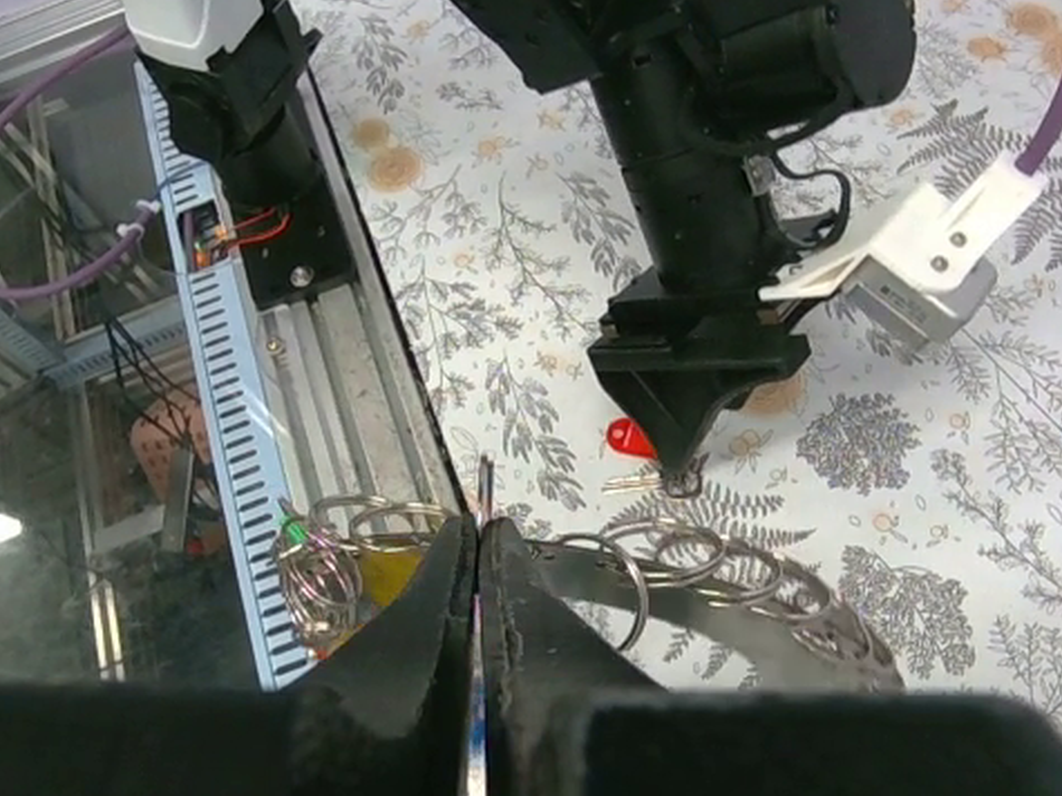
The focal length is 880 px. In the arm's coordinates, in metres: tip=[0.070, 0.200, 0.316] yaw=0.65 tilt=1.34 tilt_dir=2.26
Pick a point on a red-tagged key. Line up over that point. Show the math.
Red-tagged key: at (629, 448)
Spot straight below the gripper: (604, 739)
Gap right in the image ≈ 0.023 m
Gap up in the image ≈ 0.151 m
Image right, in the arm's axes = (cos(yaw), sin(yaw)) = (cos(0.65), sin(0.65)) = (0.796, 0.605)
Image up, in the arm's axes = (-sin(yaw), cos(yaw)) = (-0.605, 0.796)
Move = gap right · image right + gap up · image up = 0.023 · (0.796, 0.605) + 0.151 · (-0.605, 0.796) = (-0.073, 0.134) m
New position = tip + move = (0.070, 0.200) + (-0.073, 0.134) = (-0.003, 0.334) m
Length of the move = √((-0.073)² + 0.134²) = 0.153 m
Lined up already (within 0.02 m)? 0.153 ≥ 0.02, so no
